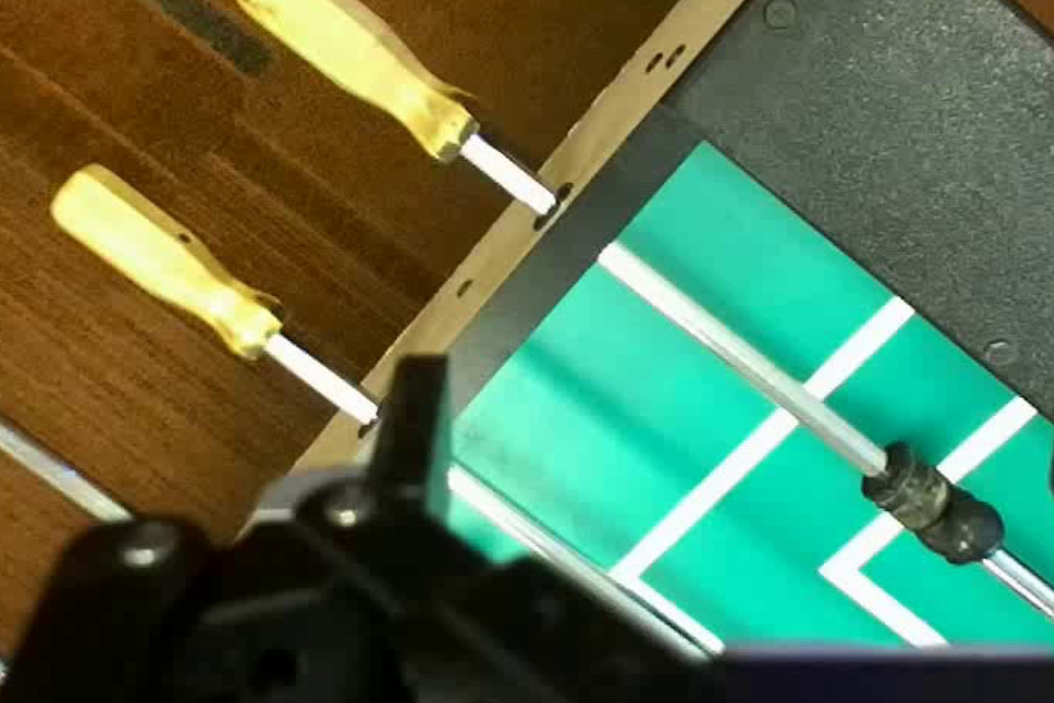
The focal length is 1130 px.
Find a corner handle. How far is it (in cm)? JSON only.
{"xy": [344, 48], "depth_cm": 50.0}
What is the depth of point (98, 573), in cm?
10.3
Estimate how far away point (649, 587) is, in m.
0.698
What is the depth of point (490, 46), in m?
1.344
